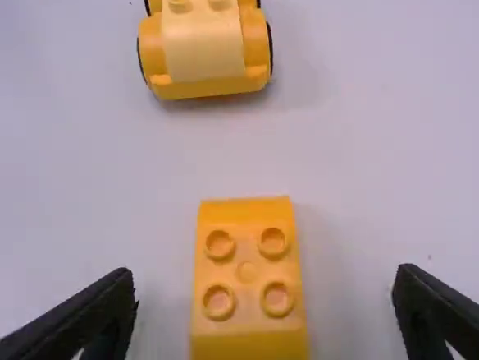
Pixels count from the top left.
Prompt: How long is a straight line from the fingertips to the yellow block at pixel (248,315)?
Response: 1.0 cm

